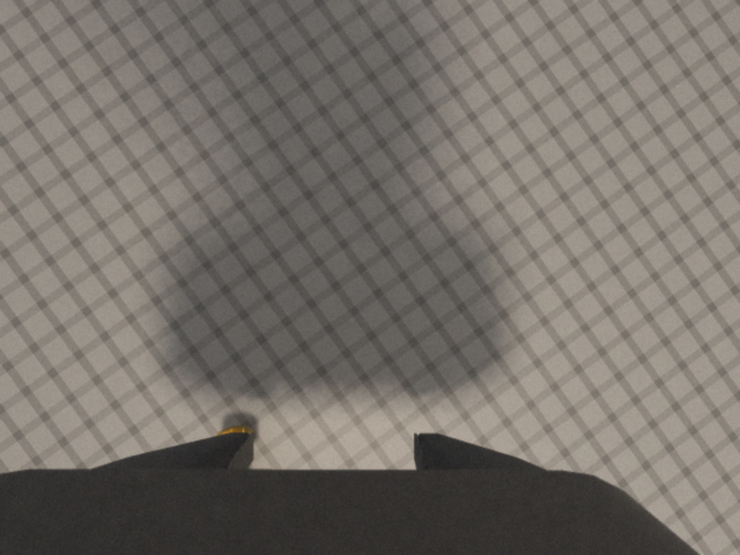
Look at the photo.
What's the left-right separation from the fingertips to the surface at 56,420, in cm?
9.9 centimeters to the left.
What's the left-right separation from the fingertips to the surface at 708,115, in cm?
13.6 centimeters to the right.
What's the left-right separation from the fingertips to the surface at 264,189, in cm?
2.7 centimeters to the left.
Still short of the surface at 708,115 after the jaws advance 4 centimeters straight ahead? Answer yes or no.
No.
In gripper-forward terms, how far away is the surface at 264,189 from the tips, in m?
0.023 meters.
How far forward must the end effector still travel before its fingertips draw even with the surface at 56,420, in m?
0.020 meters.
